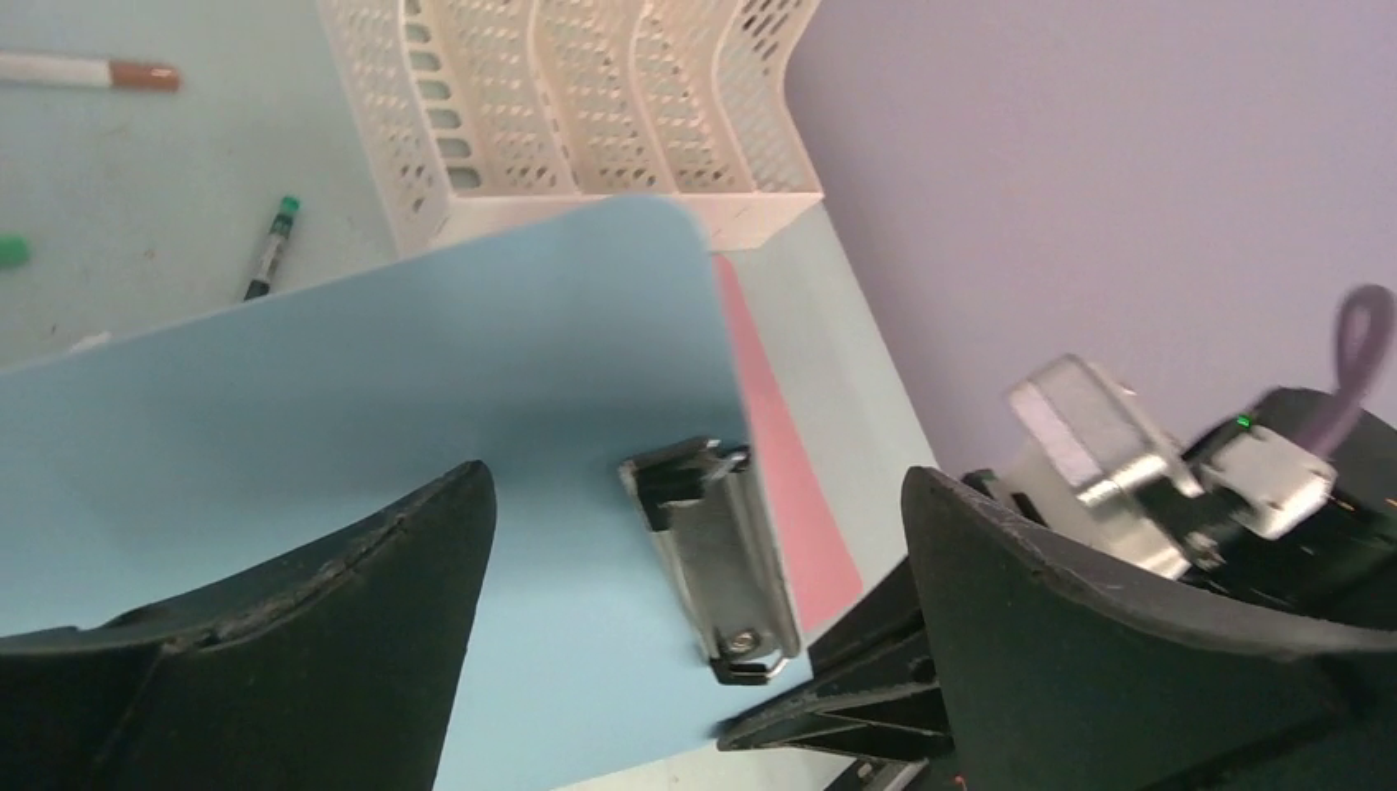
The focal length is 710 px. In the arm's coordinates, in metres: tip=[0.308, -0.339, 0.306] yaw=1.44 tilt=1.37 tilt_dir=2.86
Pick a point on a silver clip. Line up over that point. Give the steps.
Silver clip: at (691, 482)
Where the gripper would land: (668, 494)
Offset right in the image: about 0.004 m
Offset up in the image: about 0.003 m
Image right, in the arm's axes = (cos(yaw), sin(yaw)) = (cos(1.44), sin(1.44)) = (0.130, 0.991)
Image up, in the arm's axes = (-sin(yaw), cos(yaw)) = (-0.991, 0.130)
Move = offset right * image right + offset up * image up = 0.004 * (0.130, 0.991) + 0.003 * (-0.991, 0.130) = (-0.002, 0.004) m
Goal = tip + move = (0.308, -0.339) + (-0.002, 0.004) = (0.306, -0.335) m
Length of the move = sqrt((-0.002)^2 + 0.004^2) = 0.004 m
Already lined up (within 0.02 m)? 0.004 < 0.02, so yes
